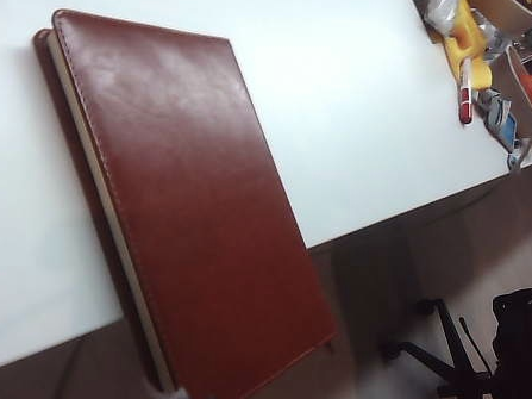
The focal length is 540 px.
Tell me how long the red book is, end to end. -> 8.4 inches
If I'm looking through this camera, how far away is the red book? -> 11.7 inches
